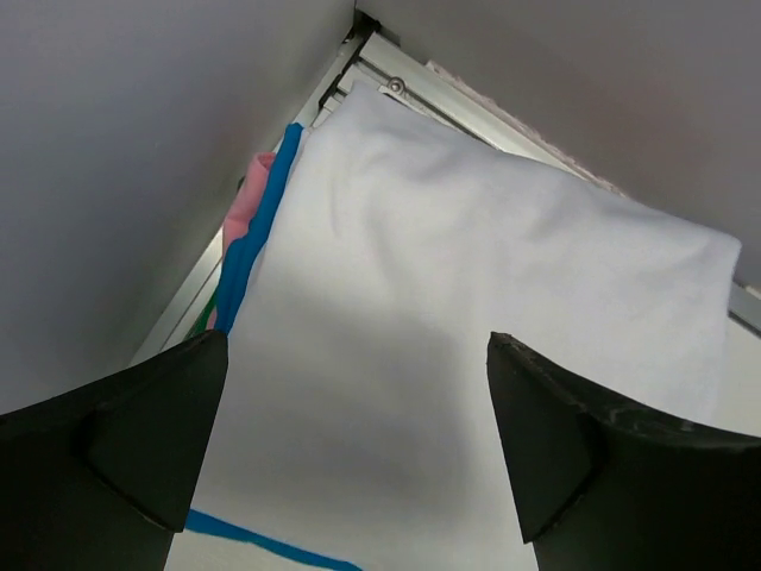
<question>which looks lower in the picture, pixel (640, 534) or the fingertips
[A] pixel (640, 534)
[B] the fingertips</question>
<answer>A</answer>
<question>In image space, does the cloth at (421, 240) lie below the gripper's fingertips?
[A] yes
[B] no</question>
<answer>B</answer>
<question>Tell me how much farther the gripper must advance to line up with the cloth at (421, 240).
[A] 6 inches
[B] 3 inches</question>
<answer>B</answer>
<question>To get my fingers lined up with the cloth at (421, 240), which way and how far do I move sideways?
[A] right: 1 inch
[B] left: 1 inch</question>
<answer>A</answer>
